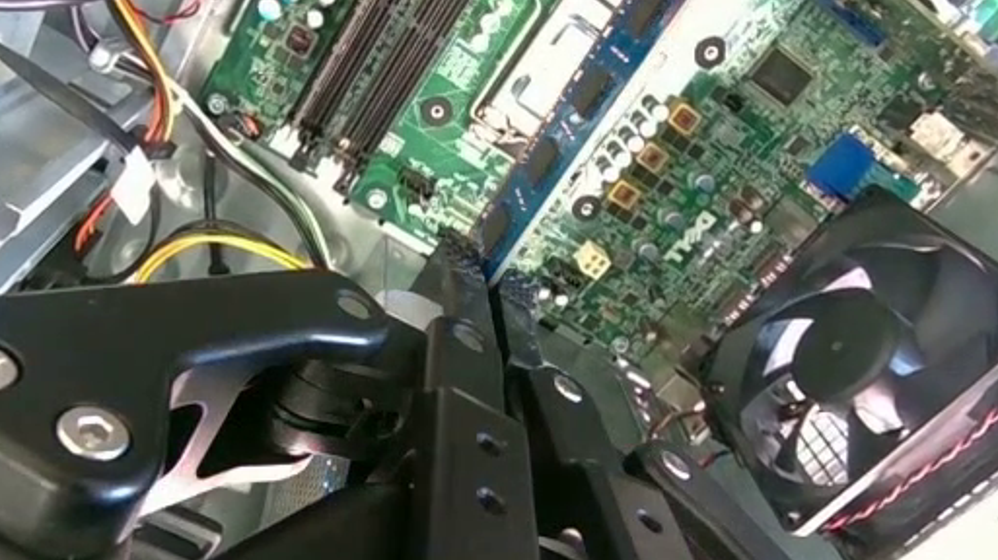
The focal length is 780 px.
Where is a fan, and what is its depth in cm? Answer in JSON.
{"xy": [888, 319], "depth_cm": 23.5}
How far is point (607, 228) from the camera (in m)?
0.33
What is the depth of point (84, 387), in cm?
7.7
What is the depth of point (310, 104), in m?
0.29
